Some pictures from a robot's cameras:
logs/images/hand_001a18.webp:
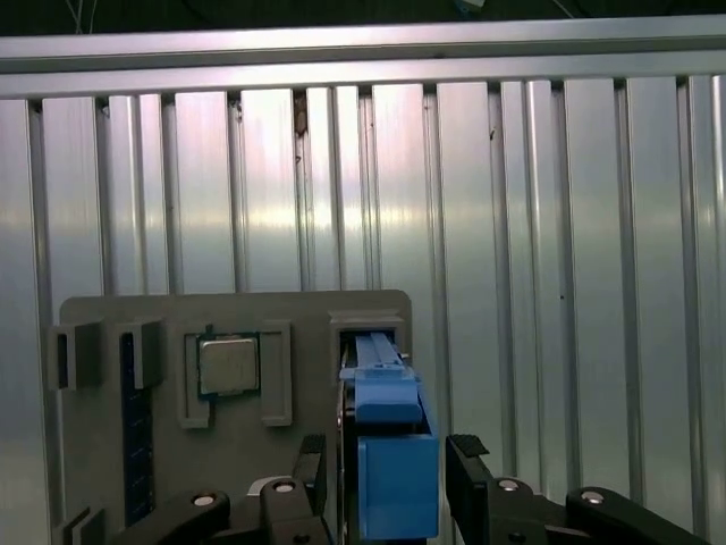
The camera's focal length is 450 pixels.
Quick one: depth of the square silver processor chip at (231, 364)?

25.6 cm.

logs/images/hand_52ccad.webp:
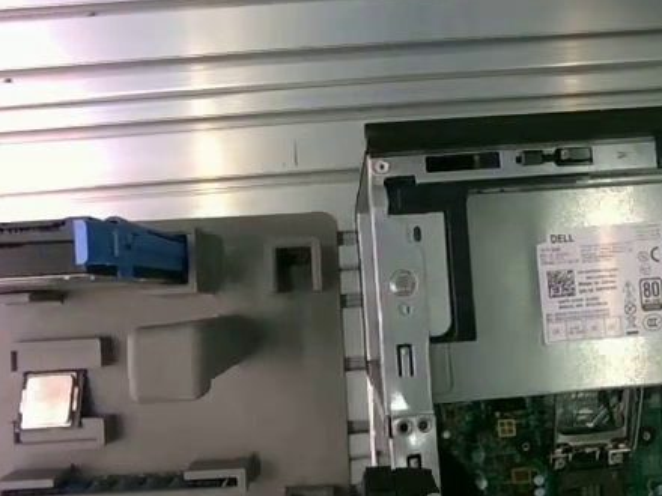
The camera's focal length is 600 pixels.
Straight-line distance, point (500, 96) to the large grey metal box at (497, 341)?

22.0 cm.

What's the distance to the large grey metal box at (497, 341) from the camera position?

21.6 cm.

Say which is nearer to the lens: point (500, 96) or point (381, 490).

Point (381, 490).

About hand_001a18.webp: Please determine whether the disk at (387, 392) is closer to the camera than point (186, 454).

Yes.

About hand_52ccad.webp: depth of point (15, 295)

33.7 cm.

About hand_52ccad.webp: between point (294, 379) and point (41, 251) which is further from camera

Point (294, 379).

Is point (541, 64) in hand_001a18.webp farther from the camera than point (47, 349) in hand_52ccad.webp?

No.

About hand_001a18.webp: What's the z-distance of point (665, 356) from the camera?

28.0 cm.

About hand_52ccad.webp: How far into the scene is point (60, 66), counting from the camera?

39.2 cm.

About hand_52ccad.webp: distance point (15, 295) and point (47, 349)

4.4 cm.

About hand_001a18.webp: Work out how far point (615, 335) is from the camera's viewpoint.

27.9 cm.

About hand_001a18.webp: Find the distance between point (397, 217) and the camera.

27.5 cm.

